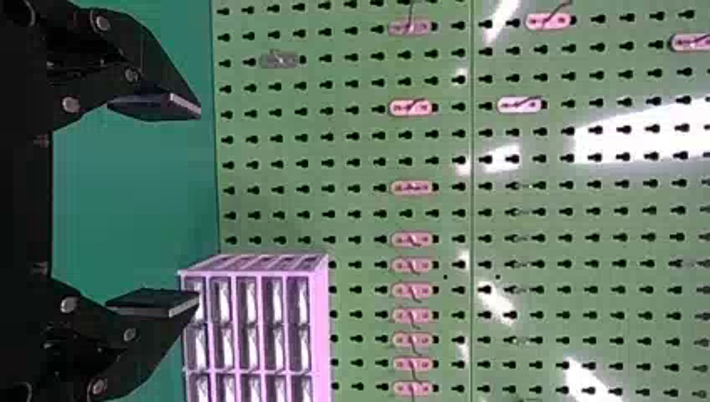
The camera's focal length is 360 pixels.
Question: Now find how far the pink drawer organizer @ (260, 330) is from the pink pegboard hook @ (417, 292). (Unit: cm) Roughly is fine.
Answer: 30 cm

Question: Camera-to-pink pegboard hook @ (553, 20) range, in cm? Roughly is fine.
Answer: 65 cm

